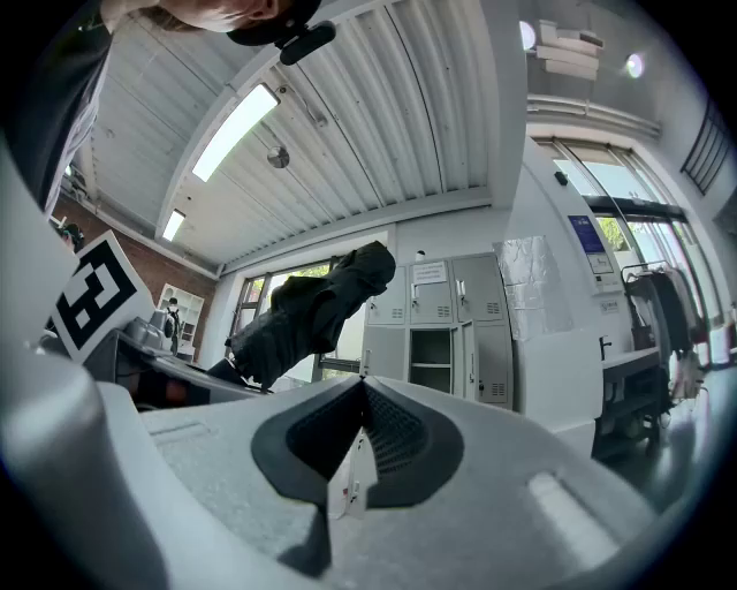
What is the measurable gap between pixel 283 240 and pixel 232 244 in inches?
48.50

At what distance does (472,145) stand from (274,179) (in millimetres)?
2065

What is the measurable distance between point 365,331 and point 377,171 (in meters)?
1.588

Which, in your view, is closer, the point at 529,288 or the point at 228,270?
the point at 529,288

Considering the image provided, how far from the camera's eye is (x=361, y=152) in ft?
4.595

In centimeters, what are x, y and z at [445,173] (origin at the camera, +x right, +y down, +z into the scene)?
(78.6, -122.8, 149.7)

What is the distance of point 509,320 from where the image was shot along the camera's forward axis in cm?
83.7

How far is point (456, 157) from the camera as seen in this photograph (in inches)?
51.46

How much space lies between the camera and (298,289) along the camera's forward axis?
0.543 ft

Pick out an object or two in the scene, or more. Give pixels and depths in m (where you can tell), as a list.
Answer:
- umbrella [308, 308]: 0.159 m
- open locker [435, 360]

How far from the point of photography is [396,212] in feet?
6.143

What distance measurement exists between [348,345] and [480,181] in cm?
236.9

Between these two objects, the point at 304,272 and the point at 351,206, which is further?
the point at 304,272

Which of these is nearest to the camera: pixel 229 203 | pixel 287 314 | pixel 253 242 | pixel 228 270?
pixel 287 314

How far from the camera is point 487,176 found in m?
1.397

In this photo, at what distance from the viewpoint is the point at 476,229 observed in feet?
4.997

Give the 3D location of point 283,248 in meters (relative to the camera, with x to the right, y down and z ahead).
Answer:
(-1.354, -0.719, 2.588)

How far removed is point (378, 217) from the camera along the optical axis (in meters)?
1.957
